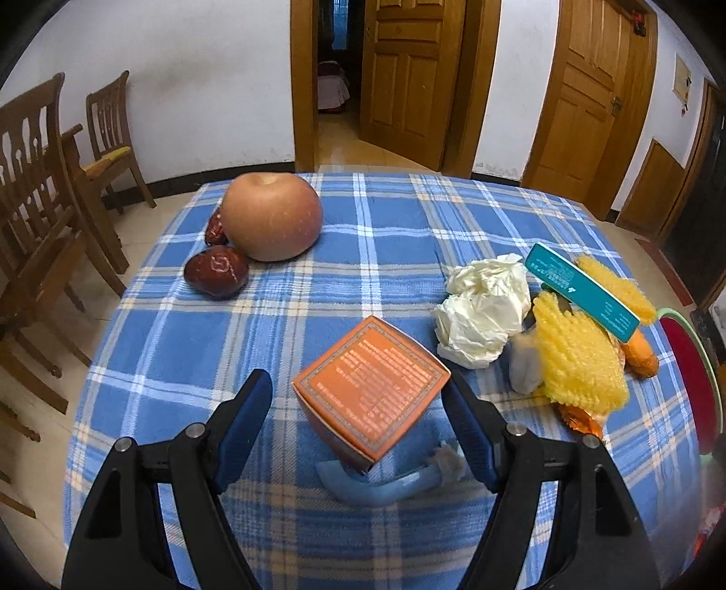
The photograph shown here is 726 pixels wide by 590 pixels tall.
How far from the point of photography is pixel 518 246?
0.23m

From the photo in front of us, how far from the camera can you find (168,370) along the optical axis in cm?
14.2

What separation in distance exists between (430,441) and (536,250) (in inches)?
4.80

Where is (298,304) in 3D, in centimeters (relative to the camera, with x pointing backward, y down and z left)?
(-17.9, 0.3, 4.0)

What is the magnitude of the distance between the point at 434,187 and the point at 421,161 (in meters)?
1.62

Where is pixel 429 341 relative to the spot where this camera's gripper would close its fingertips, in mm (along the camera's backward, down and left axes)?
(-33, -10, -42)

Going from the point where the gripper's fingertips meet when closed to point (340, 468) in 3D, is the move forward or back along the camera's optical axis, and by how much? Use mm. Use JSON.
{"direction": "back", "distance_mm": 29}

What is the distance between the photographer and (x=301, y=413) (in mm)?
133

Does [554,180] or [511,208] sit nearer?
[511,208]

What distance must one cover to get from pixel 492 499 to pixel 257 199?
0.727 ft

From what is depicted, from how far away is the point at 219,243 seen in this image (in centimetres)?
20.8

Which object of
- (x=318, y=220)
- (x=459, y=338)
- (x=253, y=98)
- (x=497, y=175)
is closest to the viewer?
(x=459, y=338)

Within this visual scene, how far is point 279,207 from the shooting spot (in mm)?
168

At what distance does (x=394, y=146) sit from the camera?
5.822ft

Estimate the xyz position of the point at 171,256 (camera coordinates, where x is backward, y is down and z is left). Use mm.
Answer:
(-211, -41, 172)

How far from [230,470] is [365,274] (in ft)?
0.51

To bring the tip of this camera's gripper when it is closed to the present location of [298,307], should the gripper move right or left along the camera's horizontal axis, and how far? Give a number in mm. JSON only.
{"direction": "left", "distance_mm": 39}

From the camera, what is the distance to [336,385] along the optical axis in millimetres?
99

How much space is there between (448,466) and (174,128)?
1.76 m

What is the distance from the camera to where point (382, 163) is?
1.68 metres

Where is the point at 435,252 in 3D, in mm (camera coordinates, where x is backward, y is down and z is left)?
(-216, -38, -61)

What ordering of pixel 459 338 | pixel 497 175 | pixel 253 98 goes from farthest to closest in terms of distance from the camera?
pixel 497 175, pixel 253 98, pixel 459 338

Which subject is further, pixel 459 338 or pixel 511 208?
pixel 511 208

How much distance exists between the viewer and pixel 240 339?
160 mm

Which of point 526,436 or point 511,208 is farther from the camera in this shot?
point 511,208

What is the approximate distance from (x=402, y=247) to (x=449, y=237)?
0.05 meters

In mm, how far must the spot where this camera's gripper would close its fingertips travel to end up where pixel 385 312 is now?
57
